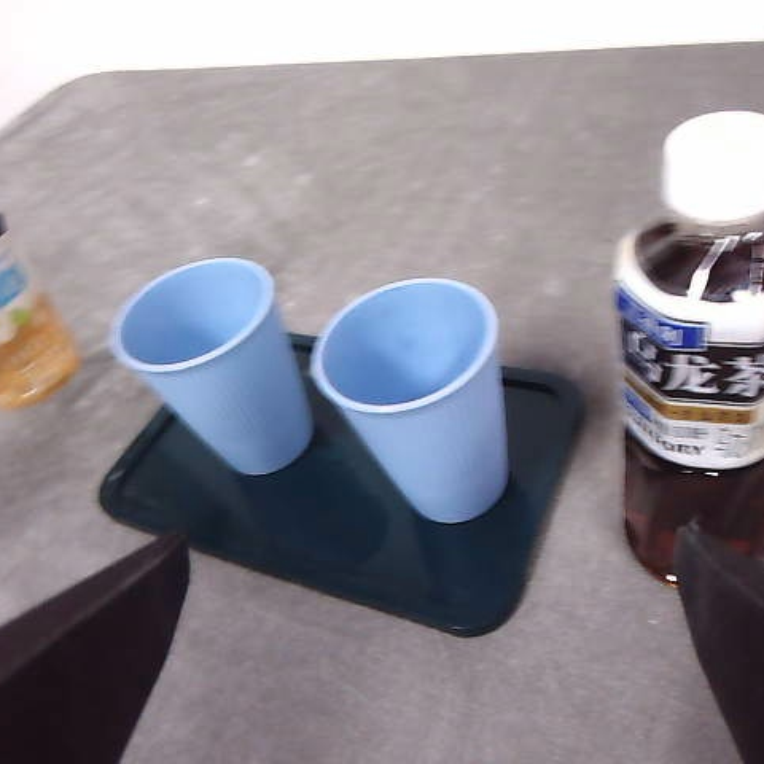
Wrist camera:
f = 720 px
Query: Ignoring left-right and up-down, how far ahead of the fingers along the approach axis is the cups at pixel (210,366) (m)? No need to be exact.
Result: roughly 0.22 metres
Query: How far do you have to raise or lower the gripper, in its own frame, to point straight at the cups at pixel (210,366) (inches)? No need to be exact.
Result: down 2 inches
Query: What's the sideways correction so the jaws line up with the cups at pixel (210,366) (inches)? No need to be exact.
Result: left 4 inches
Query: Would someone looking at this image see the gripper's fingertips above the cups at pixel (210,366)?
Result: no
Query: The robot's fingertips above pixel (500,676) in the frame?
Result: yes
